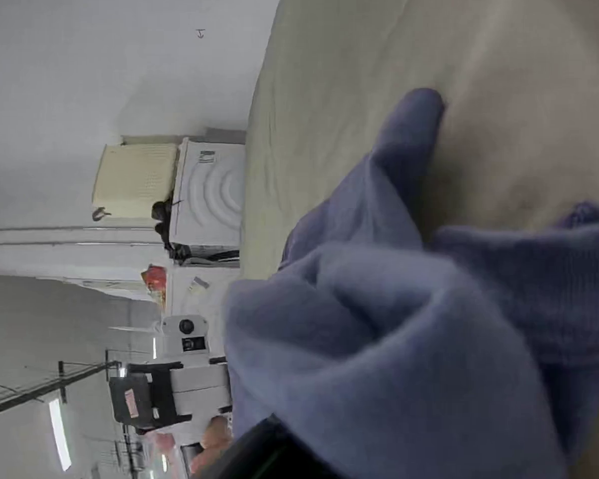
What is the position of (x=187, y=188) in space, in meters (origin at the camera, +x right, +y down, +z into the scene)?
(-0.534, -0.254, 1.300)

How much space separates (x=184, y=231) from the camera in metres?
1.23

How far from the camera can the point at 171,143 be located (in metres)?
1.45

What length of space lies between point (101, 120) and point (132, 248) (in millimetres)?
1040

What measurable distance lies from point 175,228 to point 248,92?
2.335ft

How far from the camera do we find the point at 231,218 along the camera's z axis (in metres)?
1.31

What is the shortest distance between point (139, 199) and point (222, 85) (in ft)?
2.27

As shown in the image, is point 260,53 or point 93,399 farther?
point 93,399

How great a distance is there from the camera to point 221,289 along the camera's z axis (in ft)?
3.96

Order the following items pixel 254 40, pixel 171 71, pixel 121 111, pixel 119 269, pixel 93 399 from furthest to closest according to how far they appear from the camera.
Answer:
pixel 93 399 > pixel 119 269 > pixel 121 111 > pixel 171 71 > pixel 254 40

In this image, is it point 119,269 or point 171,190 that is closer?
point 171,190

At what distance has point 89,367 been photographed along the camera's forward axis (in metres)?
4.14

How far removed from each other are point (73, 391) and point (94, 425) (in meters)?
0.72

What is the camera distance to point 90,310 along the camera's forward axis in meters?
4.51

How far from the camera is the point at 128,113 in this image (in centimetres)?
125.9

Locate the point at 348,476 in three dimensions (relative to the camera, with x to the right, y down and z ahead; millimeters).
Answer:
(12, 59, 55)

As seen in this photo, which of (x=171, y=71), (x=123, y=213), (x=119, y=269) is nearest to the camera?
(x=171, y=71)

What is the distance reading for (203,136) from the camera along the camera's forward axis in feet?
5.03

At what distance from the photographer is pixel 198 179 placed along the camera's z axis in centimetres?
132.6

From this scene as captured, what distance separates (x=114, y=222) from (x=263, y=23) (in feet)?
6.06

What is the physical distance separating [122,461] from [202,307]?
16.014 feet

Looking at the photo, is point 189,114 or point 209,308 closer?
point 209,308

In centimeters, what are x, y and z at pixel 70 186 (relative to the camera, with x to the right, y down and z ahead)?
(-187.4, -49.1, 184.6)
